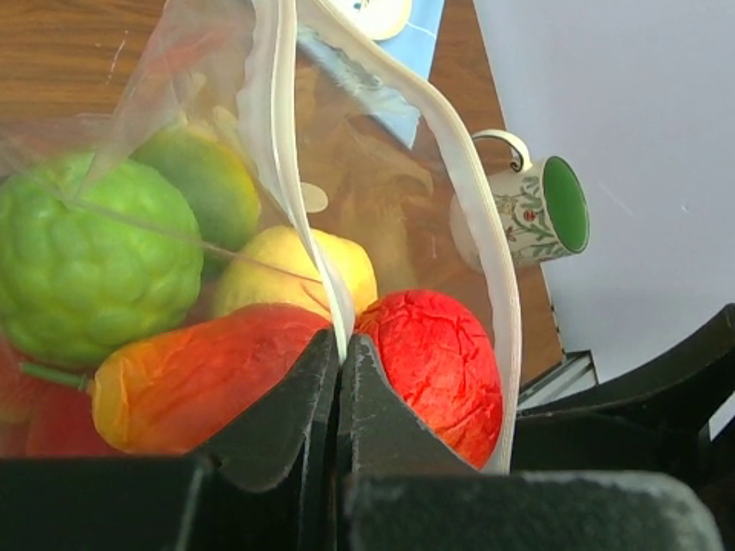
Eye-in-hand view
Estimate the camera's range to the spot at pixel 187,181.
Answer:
8.5in
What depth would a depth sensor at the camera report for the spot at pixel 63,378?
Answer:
9.1in
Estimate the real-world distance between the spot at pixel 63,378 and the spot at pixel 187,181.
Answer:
3.6in
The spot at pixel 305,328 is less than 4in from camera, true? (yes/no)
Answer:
no
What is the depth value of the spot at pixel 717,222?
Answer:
26.9in
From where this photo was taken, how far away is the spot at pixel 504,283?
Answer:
8.7in
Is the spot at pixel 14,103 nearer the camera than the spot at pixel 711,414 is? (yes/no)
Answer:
no
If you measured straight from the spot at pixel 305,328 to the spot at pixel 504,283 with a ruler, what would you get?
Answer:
3.1in
